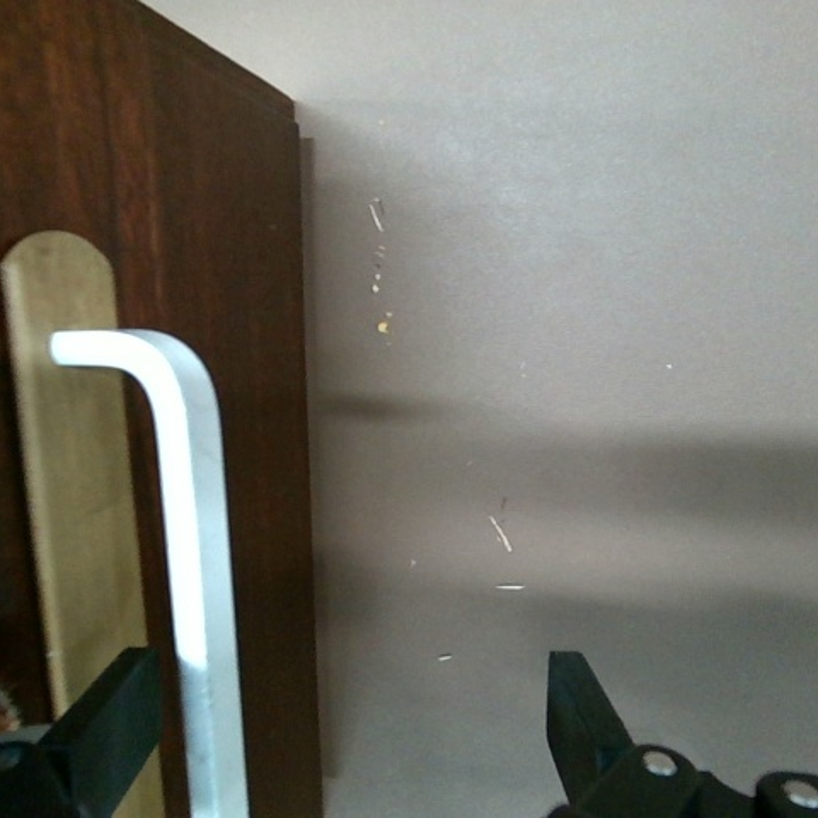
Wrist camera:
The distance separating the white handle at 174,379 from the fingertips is 8.4 cm.
